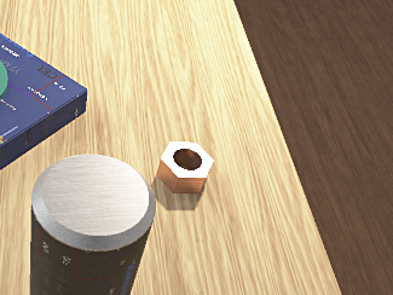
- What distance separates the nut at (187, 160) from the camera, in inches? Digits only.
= 16.8
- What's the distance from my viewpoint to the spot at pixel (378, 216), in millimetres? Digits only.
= 1557
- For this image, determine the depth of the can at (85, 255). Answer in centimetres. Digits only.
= 20.4
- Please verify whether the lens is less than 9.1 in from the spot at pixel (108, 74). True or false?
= false
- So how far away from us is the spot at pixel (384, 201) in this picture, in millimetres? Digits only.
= 1616
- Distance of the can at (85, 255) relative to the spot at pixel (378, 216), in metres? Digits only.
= 1.492
